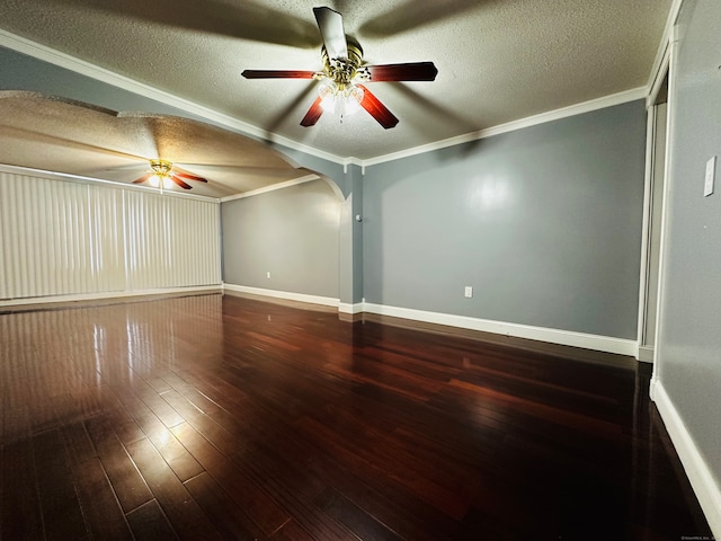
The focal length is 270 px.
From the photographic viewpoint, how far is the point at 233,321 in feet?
12.3

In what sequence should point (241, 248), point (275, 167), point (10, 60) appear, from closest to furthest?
point (10, 60) < point (275, 167) < point (241, 248)

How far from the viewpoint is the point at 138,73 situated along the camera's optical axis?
220cm

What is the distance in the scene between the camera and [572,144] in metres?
2.68

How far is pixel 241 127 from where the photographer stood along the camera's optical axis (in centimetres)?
296

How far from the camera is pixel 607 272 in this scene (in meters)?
2.53

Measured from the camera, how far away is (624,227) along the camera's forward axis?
2.46 meters

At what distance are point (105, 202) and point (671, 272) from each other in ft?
26.2

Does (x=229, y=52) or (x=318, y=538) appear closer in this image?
(x=318, y=538)

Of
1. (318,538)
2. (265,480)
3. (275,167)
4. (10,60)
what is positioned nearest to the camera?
(318,538)

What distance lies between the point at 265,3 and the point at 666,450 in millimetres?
3068

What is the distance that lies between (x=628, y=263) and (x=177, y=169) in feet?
19.5

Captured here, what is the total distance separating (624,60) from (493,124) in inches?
44.3

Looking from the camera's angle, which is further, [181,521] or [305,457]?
[305,457]

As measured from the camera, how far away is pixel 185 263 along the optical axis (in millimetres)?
6543

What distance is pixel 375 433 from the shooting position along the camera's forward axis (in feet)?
4.60

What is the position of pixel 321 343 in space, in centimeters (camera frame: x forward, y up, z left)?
(284, -75, 40)

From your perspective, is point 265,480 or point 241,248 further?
point 241,248

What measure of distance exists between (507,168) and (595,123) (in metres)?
0.78

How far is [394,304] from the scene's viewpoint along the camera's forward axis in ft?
13.2

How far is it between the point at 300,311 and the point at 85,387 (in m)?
2.69

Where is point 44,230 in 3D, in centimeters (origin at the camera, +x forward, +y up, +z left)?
(490, 71, 563)

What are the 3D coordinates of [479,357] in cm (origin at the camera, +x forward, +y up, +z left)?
(244, -77, -105)
